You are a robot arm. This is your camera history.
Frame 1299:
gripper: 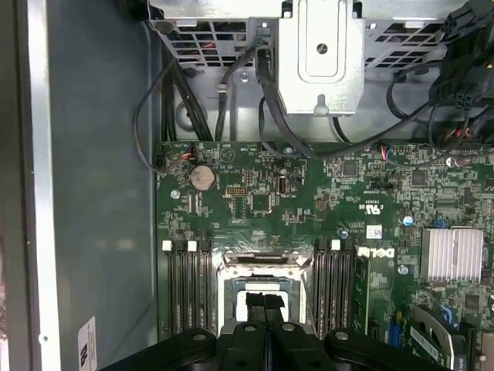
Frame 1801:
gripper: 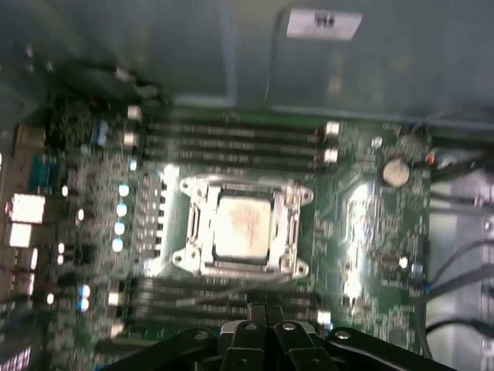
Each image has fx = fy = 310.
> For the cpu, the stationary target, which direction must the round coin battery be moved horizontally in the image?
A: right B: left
B
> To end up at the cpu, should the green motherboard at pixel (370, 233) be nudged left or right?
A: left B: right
A
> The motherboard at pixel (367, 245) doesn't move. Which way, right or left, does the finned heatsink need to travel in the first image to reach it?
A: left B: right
A
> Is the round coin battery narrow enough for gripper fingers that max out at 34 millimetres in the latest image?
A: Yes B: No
A
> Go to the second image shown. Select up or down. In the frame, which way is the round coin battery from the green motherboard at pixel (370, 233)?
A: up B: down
A
